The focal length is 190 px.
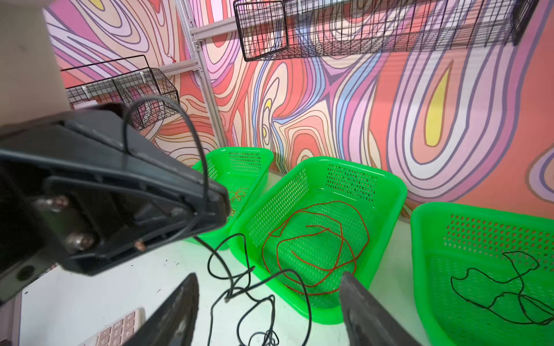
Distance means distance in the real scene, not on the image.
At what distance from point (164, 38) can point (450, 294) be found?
0.978 metres

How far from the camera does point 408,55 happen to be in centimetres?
37.4

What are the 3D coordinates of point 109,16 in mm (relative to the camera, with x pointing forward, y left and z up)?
(548, 448, 412)

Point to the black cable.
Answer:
(239, 289)

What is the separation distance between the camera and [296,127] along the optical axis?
629 mm

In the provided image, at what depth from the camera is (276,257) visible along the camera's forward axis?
1.381ft

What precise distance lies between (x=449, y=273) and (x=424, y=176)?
0.616ft

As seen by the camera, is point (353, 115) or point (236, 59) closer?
point (353, 115)

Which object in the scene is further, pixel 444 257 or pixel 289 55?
pixel 289 55

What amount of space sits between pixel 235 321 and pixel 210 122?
28.18 inches

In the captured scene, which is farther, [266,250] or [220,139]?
[220,139]

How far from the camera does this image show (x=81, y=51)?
0.525 meters

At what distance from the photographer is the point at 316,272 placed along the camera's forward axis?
411 millimetres

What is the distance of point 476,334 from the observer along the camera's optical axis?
29.9cm

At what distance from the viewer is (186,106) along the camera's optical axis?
0.775 m

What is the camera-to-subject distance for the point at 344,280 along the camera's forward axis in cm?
9.3

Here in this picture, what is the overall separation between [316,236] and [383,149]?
0.262 metres

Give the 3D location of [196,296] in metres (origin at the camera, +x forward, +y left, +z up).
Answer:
(0.087, 0.032, -0.052)

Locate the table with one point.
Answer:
(89, 293)
